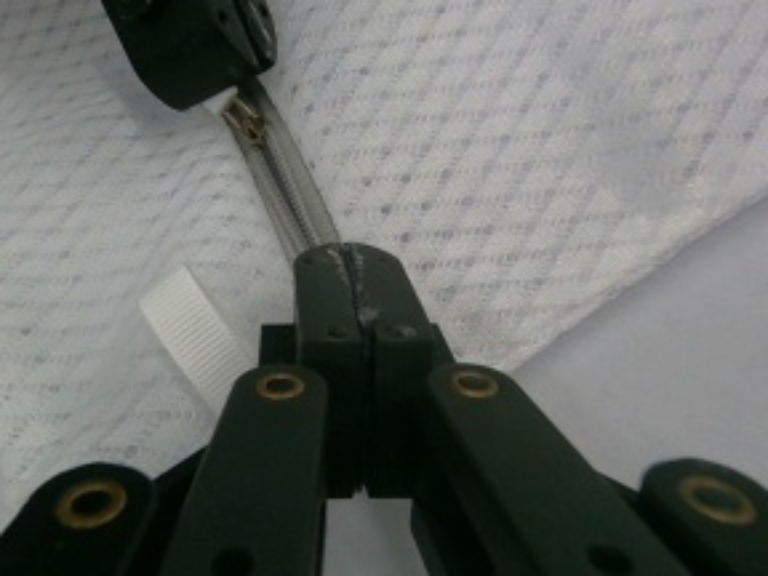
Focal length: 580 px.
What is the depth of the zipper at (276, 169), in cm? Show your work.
Actual size ~ 1.2 cm
Endpoints: (253, 180), (302, 158)
Apparent size = sqrt((302 - 253)**2 + (180 - 158)**2) = 54 px
Distance = focal length * actual size / apparent size = 580 * 1.2 / 54 = 12.9 cm
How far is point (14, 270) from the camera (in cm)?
13.1
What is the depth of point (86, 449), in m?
0.105
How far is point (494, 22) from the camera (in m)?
0.136
